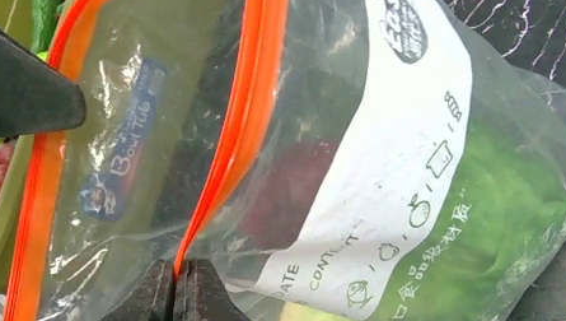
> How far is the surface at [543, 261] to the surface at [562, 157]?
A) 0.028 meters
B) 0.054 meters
B
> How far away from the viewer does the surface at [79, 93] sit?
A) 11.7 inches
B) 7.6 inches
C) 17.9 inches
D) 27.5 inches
B
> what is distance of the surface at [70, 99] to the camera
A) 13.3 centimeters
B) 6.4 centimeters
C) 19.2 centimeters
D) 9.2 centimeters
C
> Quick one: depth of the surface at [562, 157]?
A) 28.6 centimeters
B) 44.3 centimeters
A
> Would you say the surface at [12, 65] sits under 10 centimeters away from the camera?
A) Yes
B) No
B
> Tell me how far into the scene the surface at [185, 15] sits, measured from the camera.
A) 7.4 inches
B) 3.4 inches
A
